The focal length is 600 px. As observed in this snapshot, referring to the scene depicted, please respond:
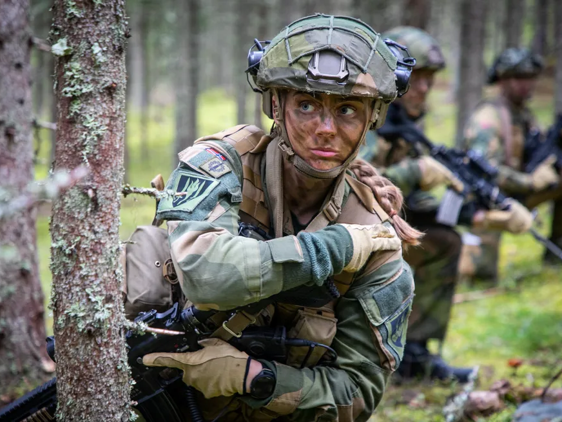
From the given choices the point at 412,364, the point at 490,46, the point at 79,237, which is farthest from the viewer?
the point at 490,46

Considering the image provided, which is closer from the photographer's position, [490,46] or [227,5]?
[227,5]

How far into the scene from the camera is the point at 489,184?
624 cm

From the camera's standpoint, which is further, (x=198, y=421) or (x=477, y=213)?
(x=477, y=213)

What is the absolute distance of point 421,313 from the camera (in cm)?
549

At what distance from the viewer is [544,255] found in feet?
30.5

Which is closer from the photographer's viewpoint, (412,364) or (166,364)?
(166,364)

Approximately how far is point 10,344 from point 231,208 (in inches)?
79.6

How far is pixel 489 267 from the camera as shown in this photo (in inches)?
333

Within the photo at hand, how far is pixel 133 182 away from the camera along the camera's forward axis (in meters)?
19.0

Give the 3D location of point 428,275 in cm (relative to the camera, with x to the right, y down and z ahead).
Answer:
(137, 60, 560)

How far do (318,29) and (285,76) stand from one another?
0.86 ft

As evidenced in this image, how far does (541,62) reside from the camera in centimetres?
779

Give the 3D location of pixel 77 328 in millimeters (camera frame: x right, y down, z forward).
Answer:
(-749, 432, 2212)

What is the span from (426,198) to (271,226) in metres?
3.12

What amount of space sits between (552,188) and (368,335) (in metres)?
7.03

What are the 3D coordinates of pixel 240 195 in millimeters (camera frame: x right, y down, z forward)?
(-175, -65, 2572)

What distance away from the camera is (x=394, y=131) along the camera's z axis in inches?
208

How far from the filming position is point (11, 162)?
3747 mm

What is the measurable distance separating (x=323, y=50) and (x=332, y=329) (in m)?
1.23

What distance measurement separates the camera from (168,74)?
3410 cm

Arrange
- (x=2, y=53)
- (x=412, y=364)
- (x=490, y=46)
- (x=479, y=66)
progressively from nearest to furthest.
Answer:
(x=2, y=53)
(x=412, y=364)
(x=479, y=66)
(x=490, y=46)

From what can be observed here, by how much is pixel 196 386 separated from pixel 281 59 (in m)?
1.44
